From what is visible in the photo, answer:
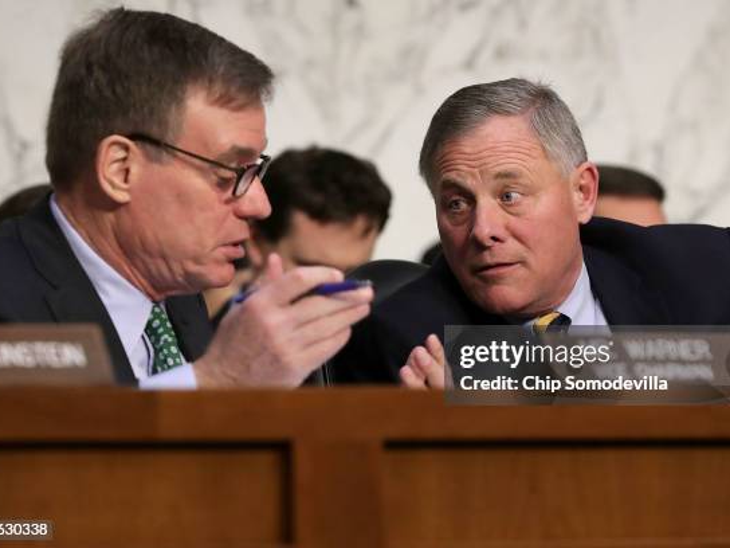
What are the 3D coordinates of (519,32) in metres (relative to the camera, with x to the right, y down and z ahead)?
(0.48, -0.75, 8.09)

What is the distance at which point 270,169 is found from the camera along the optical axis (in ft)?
24.8

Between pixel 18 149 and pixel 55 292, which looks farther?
pixel 18 149

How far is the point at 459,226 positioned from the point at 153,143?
558mm

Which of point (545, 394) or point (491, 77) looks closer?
point (545, 394)

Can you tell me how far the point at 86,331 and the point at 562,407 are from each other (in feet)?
1.59

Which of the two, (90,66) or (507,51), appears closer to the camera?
(90,66)

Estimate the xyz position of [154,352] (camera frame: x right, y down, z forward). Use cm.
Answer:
(-33, 12, 407)

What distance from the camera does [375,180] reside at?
7.49m

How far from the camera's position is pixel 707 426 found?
2629 millimetres

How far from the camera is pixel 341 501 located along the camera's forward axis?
2.52 metres

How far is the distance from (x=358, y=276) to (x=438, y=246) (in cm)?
179

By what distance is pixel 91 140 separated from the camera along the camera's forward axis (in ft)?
13.0

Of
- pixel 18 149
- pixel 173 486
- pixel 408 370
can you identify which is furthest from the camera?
pixel 18 149

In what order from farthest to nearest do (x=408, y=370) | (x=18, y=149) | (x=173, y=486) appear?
1. (x=18, y=149)
2. (x=408, y=370)
3. (x=173, y=486)

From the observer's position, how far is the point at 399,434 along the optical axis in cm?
255

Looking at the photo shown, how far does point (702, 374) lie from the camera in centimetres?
270

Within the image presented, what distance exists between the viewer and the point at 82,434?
249 cm

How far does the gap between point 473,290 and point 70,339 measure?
176cm

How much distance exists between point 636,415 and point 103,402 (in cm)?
54

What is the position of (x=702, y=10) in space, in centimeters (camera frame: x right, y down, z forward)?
(108, -84, 825)

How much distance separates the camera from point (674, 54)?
323 inches

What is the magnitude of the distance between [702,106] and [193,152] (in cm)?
445
